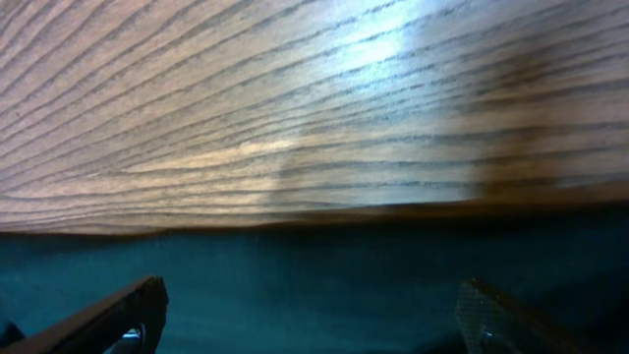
Operator: Taking depth into account, what's the distance between the spot at [535, 18] and the spot at [358, 318]?
Robot: ~5.4 in.
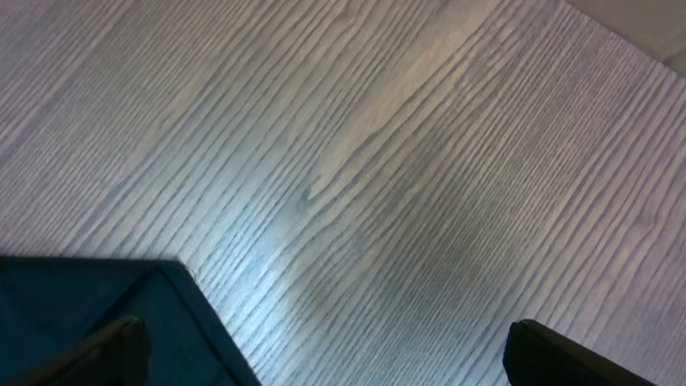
Operator: Taking depth into account, what's the distance between the spot at [47, 48] and the spot at [572, 108]?
Robot: ~16.5 in.
